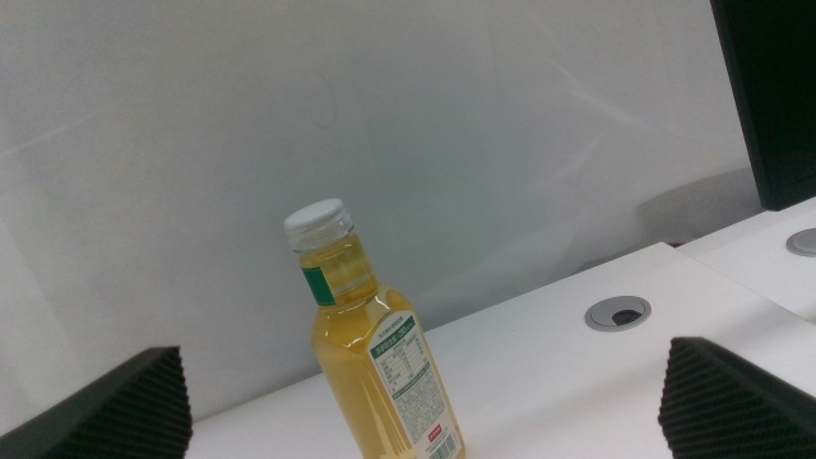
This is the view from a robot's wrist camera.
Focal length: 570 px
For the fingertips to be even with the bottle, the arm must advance 19.9 cm.
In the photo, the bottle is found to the left of the gripper.
